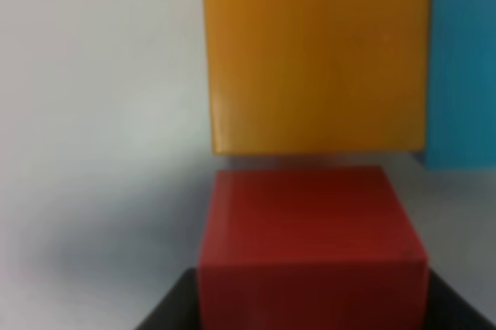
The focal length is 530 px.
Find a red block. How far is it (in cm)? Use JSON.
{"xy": [314, 266], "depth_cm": 9.7}
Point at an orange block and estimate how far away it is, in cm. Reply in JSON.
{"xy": [318, 29], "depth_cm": 9.9}
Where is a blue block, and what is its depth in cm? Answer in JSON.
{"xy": [495, 25], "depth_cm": 10.0}
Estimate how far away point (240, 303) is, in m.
0.099
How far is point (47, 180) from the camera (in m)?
0.139
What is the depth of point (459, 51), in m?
0.100
